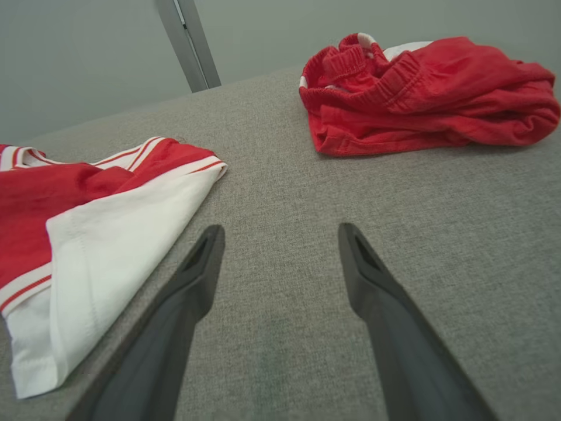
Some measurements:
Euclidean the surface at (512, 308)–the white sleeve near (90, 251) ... 0.215 meters
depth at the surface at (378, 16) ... 0.562 meters
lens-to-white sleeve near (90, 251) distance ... 0.161 meters
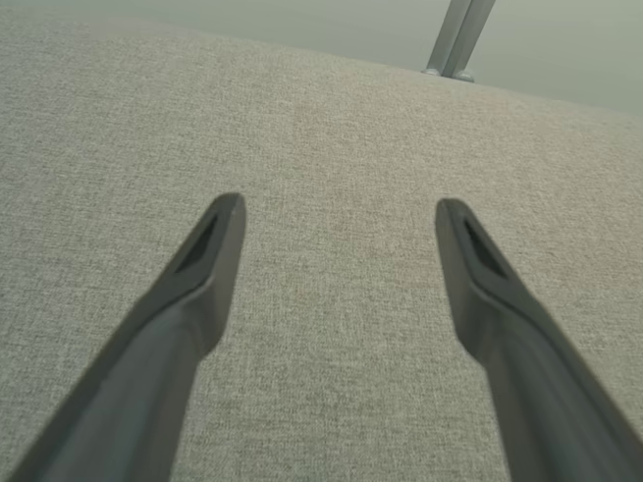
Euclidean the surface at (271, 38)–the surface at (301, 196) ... 0.465 meters
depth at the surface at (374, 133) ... 0.310 meters
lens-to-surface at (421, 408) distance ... 0.197 meters
